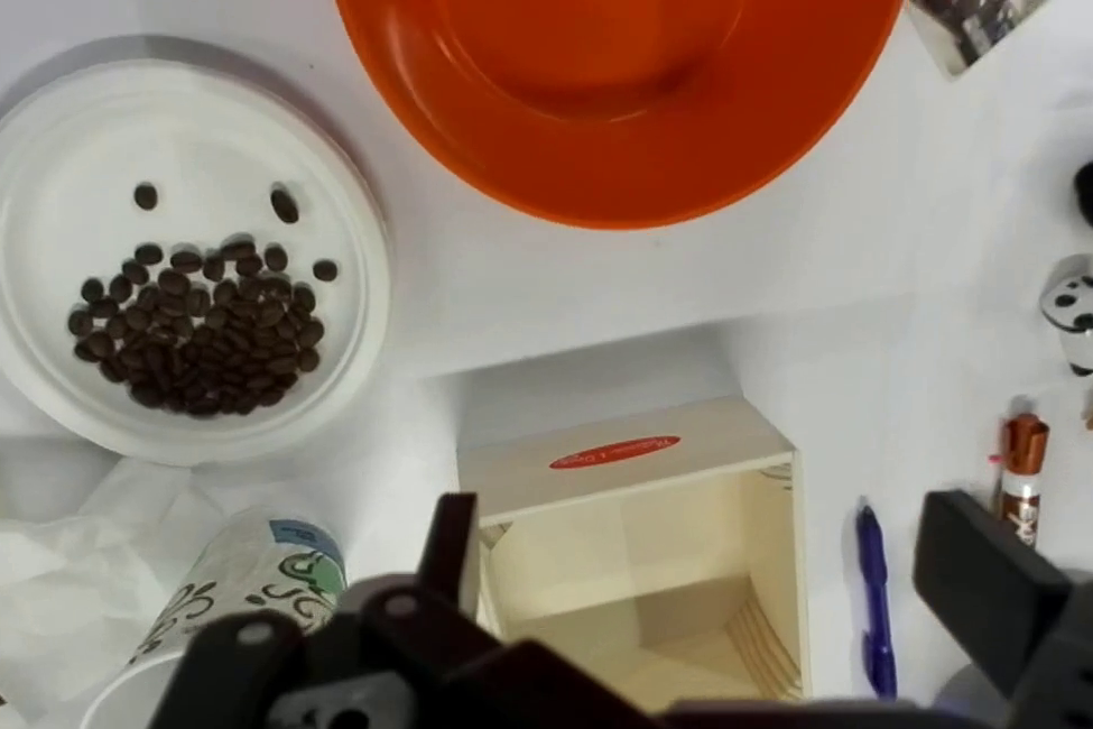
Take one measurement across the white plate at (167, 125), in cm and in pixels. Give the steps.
Actual size ≈ 14.8 cm
Opposite edges: (152, 460), (199, 68)
Size in pixels = √((199 − 152)² + (460 − 68)²) = 395 px
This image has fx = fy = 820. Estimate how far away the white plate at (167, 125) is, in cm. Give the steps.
Depth = focal length × actual size / size in pixels = 820 × 14.8 / 395 = 30.7 cm
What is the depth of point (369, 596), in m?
0.117
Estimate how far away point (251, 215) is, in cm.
30.1
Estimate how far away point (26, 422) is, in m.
0.323
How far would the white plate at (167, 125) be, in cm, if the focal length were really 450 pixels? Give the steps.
Depth = focal length × actual size / size in pixels = 450 × 14.8 / 395 = 16.9 cm
